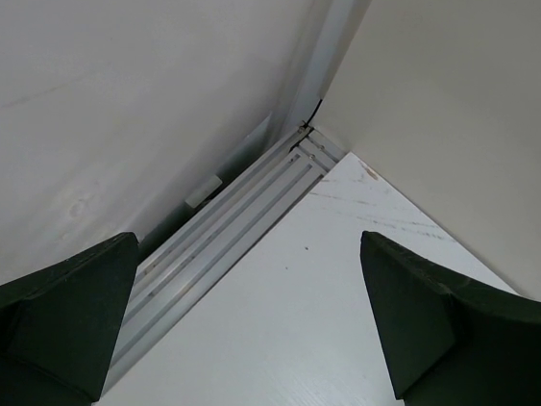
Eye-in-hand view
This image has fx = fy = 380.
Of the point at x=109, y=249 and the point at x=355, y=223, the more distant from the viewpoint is the point at x=355, y=223.
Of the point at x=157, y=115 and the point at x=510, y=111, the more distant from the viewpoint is the point at x=510, y=111.
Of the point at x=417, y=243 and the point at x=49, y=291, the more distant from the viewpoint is the point at x=417, y=243.
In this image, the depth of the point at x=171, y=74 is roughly 13.9 inches.
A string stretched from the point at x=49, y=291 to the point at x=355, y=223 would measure 23.5 inches.
